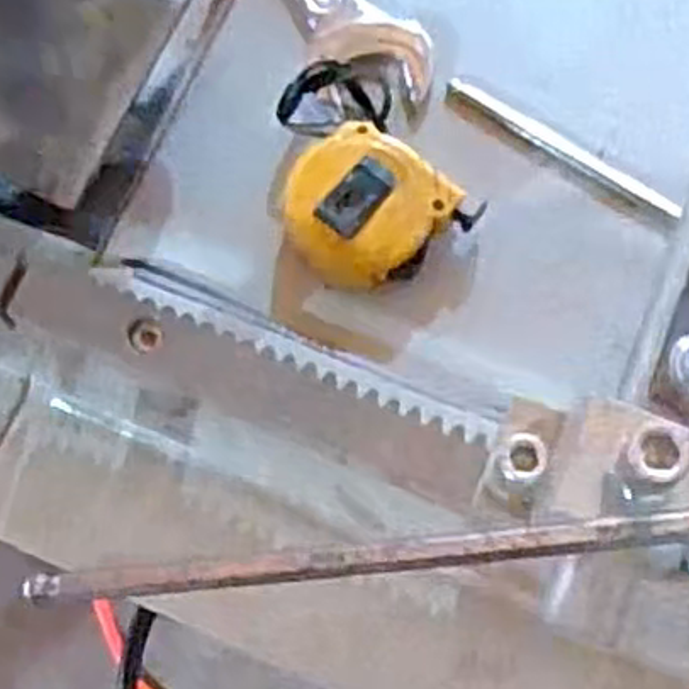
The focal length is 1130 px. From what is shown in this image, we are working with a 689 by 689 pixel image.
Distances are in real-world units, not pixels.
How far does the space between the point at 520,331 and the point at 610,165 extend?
0.08m

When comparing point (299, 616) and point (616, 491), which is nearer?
point (616, 491)

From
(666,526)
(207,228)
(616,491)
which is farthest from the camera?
(207,228)

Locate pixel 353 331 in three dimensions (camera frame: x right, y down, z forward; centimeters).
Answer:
(0.4, -0.5, 45.0)

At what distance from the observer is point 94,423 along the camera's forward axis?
443 millimetres

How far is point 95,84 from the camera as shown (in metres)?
0.45

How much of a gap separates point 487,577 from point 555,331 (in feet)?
0.34

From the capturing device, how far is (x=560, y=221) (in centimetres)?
47.5

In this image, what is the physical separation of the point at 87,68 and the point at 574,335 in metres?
0.22

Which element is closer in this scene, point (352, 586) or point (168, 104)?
point (352, 586)

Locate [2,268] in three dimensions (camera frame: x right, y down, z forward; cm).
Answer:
(-12.4, -2.7, 40.6)

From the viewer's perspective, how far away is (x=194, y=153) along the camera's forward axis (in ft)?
1.60

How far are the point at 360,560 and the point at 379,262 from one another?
0.556 ft

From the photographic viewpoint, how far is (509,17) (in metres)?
0.50

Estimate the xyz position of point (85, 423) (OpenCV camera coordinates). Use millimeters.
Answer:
(-102, 31, 443)

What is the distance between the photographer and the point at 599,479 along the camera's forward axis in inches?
13.16

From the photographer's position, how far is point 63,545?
0.43 metres

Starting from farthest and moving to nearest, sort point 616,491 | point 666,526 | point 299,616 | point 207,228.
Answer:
point 207,228 > point 299,616 > point 616,491 > point 666,526

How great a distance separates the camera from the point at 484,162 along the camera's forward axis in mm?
484

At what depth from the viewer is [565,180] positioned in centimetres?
48.1

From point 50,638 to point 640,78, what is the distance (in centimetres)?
97.4

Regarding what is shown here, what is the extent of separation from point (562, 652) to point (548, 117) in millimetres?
223
